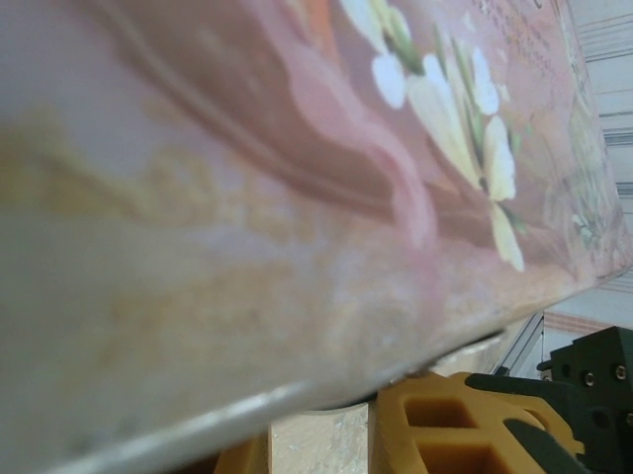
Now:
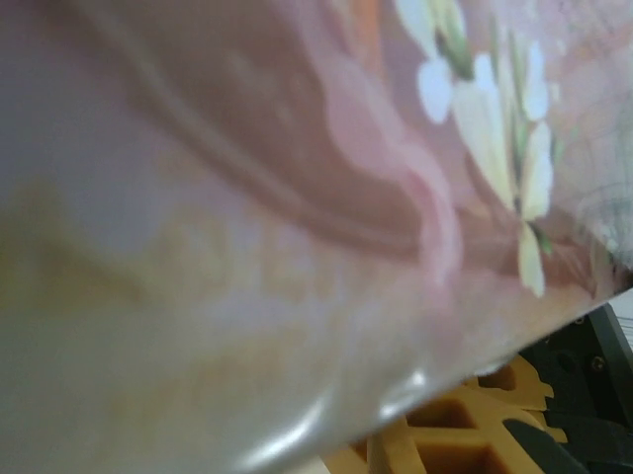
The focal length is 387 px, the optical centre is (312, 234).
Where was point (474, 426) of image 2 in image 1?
on the gripper
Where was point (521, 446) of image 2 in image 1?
on the gripper
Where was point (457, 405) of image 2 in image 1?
on the gripper
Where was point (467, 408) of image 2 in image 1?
on the gripper
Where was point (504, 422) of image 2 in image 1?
on the gripper
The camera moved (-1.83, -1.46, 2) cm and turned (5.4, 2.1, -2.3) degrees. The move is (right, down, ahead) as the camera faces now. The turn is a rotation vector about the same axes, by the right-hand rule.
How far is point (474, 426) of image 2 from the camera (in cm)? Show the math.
Same point in image 1: it moves with the camera, so can't triangulate
Depth by eye ≈ 6.1 cm
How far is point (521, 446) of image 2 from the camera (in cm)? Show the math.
Same point in image 1: it moves with the camera, so can't triangulate
Depth by eye ≈ 5.6 cm
